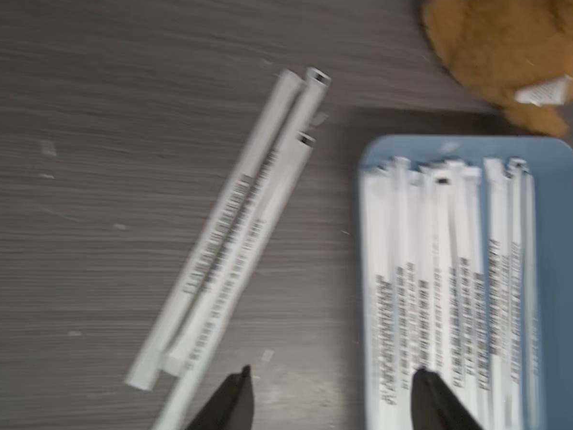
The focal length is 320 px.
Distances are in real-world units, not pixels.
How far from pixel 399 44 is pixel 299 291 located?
0.694 ft

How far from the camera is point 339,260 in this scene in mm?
256

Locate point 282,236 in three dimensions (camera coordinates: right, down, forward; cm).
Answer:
(-0.1, 1.5, 25.3)

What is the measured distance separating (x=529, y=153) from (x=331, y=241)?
180 millimetres

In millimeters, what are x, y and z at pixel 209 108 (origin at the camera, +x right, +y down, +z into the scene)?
(-56, -75, 252)

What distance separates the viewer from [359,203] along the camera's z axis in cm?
24.6

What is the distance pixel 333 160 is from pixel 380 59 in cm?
9.2

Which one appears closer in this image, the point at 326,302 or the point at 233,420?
the point at 233,420

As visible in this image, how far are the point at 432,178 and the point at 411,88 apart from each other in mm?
77

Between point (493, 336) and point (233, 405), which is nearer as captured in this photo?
point (233, 405)

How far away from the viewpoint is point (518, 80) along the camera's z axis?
204 mm

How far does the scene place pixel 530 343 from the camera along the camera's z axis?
0.258 m

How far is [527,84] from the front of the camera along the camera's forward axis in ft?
0.665

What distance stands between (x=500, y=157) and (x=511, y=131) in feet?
0.119

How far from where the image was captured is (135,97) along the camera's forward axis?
248mm

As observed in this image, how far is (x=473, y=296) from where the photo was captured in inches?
9.97

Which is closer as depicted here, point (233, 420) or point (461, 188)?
point (233, 420)

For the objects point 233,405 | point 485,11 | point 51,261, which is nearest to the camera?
point 233,405

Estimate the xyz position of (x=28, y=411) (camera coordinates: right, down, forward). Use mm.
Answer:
(-167, 121, 236)

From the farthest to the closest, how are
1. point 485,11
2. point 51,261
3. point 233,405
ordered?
point 51,261, point 485,11, point 233,405

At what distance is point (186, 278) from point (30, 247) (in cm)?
10.2

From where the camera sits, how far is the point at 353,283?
0.843 ft

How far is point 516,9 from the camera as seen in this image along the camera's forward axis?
191mm
